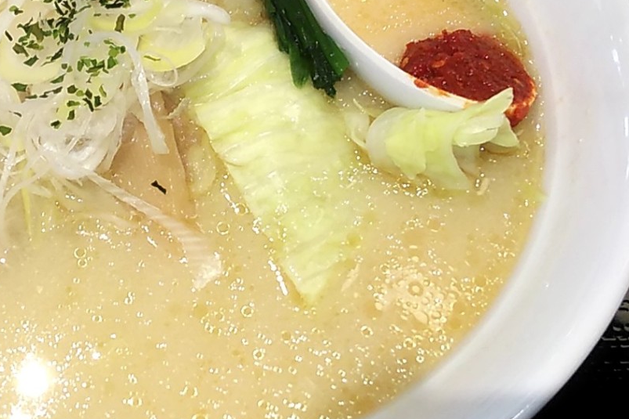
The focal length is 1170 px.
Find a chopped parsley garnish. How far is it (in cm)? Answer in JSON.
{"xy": [70, 12], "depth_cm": 27.0}
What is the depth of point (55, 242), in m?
0.28
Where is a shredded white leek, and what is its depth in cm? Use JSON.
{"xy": [55, 49], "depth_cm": 27.1}
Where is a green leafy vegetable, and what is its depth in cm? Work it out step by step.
Pixel: (283, 155)
Edge pixels: (225, 30), (340, 276)
Apparent size = sqrt((340 - 225)^2 + (276 - 30)^2) = 272 px
Real size: about 6.5 cm
Distance from the camera = focal length * real size / apparent size = 1170 * 6.5 / 272 = 28.0 cm
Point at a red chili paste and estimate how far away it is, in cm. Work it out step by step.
Pixel: (470, 68)
Edge pixels: (406, 46), (536, 91)
Apparent size = sqrt((536 - 406)^2 + (91 - 46)^2) = 138 px
Real size: about 3.3 cm
Distance from the camera = focal length * real size / apparent size = 1170 * 3.3 / 138 = 28.0 cm
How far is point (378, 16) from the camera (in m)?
0.30
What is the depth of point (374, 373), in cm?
25.8
